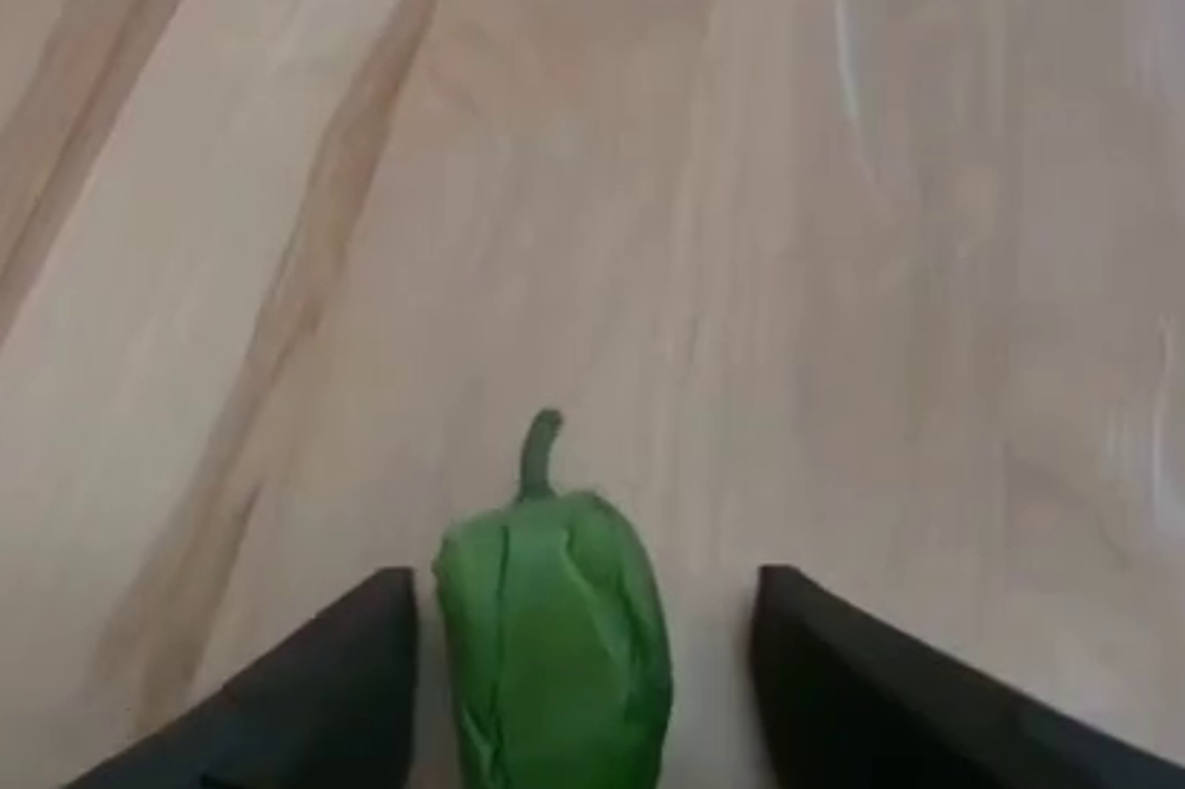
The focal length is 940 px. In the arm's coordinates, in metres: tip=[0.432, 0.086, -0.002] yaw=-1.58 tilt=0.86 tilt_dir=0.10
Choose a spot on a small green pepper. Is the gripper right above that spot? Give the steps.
Small green pepper: at (553, 669)
Spot straight below the gripper: (595, 612)
Gap right in the image ≈ -0.004 m
Gap up in the image ≈ -0.010 m
Image right, in the arm's axes = (cos(yaw), sin(yaw)) = (cos(-1.58), sin(-1.58)) = (-0.009, -1.000)
Image up, in the arm's axes = (-sin(yaw), cos(yaw)) = (1.000, -0.009)
Move = gap right × image right + gap up × image up = -0.004 × (-0.009, -1.000) + (-0.010) × (1.000, -0.009) = (-0.010, 0.004) m
Target = tip + move = (0.432, 0.086) + (-0.010, 0.004) = (0.422, 0.090) m
Distance to move = √((-0.010)² + 0.004²) = 0.011 m
Lined up (within 0.02 m)? 0.011 < 0.02, so yes
